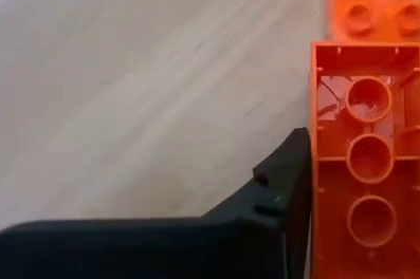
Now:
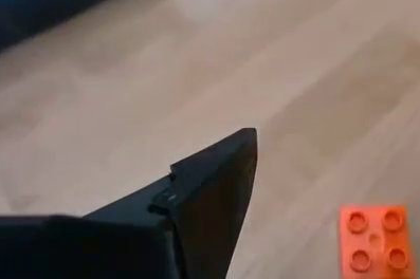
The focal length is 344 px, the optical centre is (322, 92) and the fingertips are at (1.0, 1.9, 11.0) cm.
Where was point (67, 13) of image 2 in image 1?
out of view
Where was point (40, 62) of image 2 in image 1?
out of view
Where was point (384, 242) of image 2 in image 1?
out of view
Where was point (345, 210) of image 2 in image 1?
out of view
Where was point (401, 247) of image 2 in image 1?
[416, 4]
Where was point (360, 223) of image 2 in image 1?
out of view
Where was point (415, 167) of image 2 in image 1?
out of view
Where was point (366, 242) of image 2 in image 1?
out of view
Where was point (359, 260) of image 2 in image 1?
[357, 18]
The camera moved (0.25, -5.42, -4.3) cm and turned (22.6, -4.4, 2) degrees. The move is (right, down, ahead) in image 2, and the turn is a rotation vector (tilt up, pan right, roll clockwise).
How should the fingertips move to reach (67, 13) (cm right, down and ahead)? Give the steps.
Match in image 1: out of view, so can't triangulate
Depth ≈ 25.3 cm
Right of the camera ≈ -19.0 cm
Down from the camera ≈ -5.9 cm
Offset = (right, down, depth) - fingertips = (-19.0, -5.9, 25.3) - (1.0, 1.9, 11.0) = (-20.0, -7.8, 14.3) cm
Is that point where the fingertips would close? no
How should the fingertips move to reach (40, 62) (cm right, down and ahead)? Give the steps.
Match in image 1: out of view, so can't triangulate
Depth ≈ 23.6 cm
Right of the camera ≈ -19.6 cm
Down from the camera ≈ -2.0 cm
Offset = (right, down, depth) - fingertips = (-19.6, -2.0, 23.6) - (1.0, 1.9, 11.0) = (-20.6, -3.9, 12.6) cm
Is that point where the fingertips would close? no
